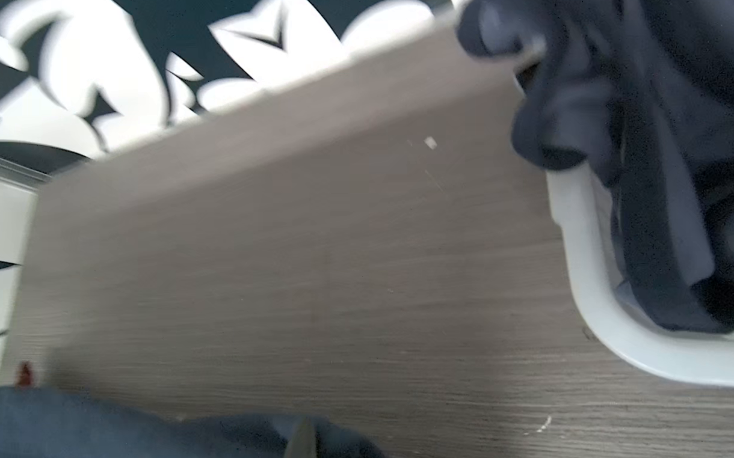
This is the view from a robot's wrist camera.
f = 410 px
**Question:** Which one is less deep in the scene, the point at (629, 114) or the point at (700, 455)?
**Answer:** The point at (629, 114).

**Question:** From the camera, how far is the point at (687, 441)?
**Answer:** 22.7 cm.

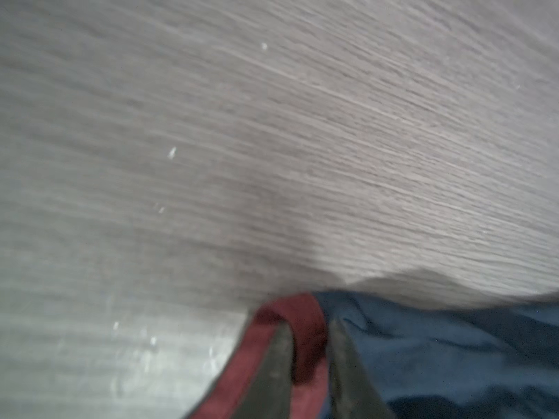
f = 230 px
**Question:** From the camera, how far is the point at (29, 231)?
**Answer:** 9.6 cm.

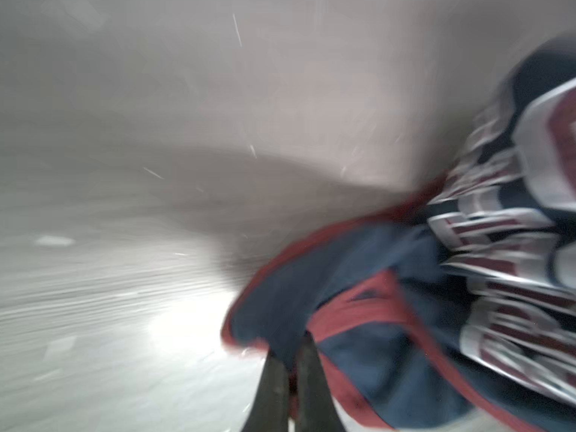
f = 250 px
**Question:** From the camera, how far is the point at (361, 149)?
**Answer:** 18.8 cm.

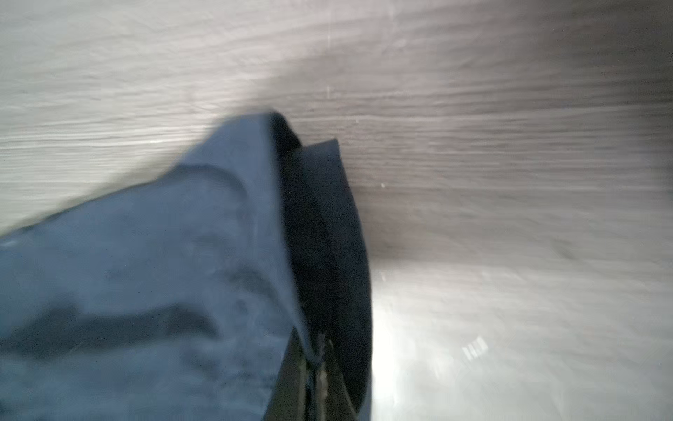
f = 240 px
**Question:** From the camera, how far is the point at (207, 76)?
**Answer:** 13.8 cm.

